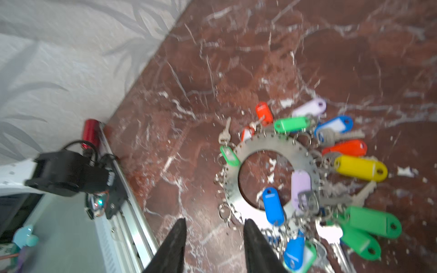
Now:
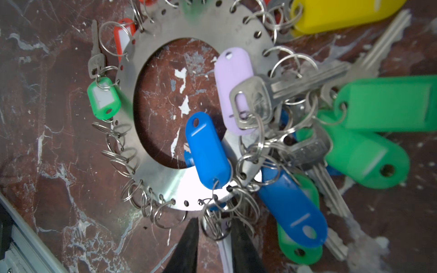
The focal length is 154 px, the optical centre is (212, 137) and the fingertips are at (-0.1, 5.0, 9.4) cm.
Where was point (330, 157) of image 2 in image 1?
[342, 238]
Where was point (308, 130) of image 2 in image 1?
[331, 222]
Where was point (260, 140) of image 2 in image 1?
[304, 217]
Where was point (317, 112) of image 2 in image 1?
[335, 214]
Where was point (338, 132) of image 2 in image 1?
[345, 226]
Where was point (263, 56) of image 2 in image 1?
[315, 182]
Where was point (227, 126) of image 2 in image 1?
[291, 203]
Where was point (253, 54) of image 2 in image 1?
[311, 178]
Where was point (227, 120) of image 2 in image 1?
[292, 201]
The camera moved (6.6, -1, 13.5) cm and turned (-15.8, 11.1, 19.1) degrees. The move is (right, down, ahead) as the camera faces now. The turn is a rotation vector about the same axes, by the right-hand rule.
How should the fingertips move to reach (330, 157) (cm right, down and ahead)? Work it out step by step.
In image 1: (342, 238)
Lens distortion: small
Corrected for the turn = (342, 238) rotated by (15.8, -11.1, -19.1) degrees = (303, 145)
Shift in x = 303 - 330 = -27 px
Pixels from centre = 303 - 212 = 91 px
Depth = (focal length · move right - pixels from centre · move ahead) / shift = (154 · 6.6 - 91 · 13.5) / (-27) = (1016.4 - 1228.5) / (-27) = -212.1 / (-27) = 7.9 cm
Right of the camera = (x - centre x) · depth / focal length = (330 - 212) · 7.9 / 154 = 6.1 cm
Down from the camera = (y - centre y) · depth / focal length = (157 - 137) · 7.9 / 154 = 1.0 cm
Offset = (right, down, depth) - fingertips = (6.1, 1.0, 7.9) - (-0.1, 5.0, 9.4) = (6.2, -4.0, -1.5) cm
Is that point where the fingertips would close? no
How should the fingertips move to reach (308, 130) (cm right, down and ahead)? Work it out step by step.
In image 1: (331, 222)
Lens distortion: small, but non-square pixels can throw off triangulation
Depth ≈ 8.0 cm
Right of the camera = (x - centre x) · depth / focal length = (308 - 212) · 8.0 / 154 = 5.0 cm
Down from the camera = (y - centre y) · depth / focal length = (130 - 137) · 8.0 / 154 = -0.4 cm
Offset = (right, down, depth) - fingertips = (5.0, -0.4, 8.0) - (-0.1, 5.0, 9.4) = (5.1, -5.4, -1.4) cm
Is that point where the fingertips would close? no
